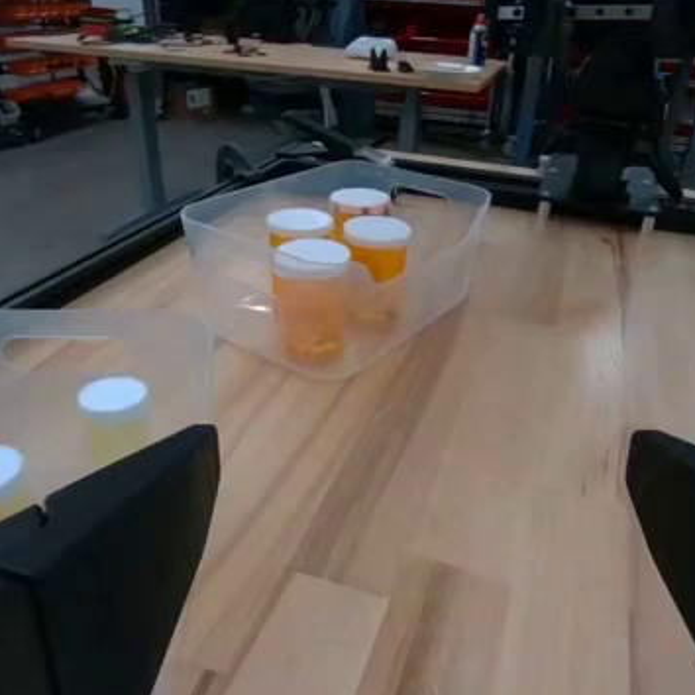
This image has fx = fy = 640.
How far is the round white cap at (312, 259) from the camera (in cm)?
37.5
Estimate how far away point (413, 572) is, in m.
0.273
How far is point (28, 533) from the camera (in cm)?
6.7
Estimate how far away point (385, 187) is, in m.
0.590
